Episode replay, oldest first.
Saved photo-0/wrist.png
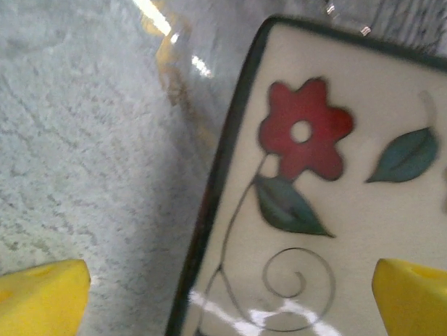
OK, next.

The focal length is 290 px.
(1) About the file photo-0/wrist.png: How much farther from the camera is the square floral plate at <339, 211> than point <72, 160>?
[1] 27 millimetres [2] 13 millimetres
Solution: [1]
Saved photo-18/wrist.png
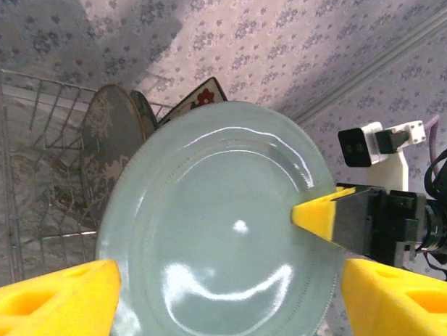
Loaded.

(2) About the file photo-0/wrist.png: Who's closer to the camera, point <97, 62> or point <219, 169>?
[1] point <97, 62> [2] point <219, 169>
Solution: [1]
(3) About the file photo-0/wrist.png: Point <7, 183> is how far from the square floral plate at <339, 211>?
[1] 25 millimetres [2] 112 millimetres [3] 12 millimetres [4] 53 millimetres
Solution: [2]
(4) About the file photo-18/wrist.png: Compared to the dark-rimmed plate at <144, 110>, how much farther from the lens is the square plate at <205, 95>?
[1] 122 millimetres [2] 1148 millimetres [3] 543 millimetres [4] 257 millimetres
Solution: [1]
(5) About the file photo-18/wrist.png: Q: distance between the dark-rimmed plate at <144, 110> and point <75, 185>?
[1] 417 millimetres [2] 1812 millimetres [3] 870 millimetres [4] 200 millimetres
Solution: [4]
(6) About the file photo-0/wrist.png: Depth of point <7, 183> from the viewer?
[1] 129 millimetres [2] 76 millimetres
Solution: [2]
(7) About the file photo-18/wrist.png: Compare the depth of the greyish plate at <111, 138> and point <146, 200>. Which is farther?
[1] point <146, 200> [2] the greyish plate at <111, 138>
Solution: [2]
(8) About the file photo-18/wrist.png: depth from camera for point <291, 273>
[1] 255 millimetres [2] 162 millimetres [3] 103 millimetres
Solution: [1]
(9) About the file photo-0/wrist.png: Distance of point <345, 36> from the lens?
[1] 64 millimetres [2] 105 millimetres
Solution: [2]
